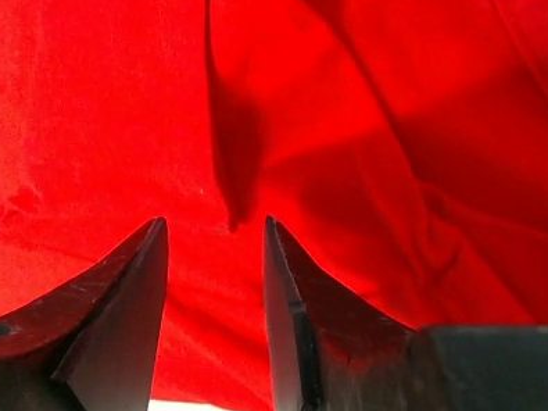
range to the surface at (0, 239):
25.8 centimeters.
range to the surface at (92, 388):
7.3 centimeters.
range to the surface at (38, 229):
23.6 centimeters.
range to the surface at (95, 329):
7.6 centimeters.
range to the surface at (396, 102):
13.8 centimeters.
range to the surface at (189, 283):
20.1 centimeters.
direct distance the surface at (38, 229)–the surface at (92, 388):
18.3 centimeters.
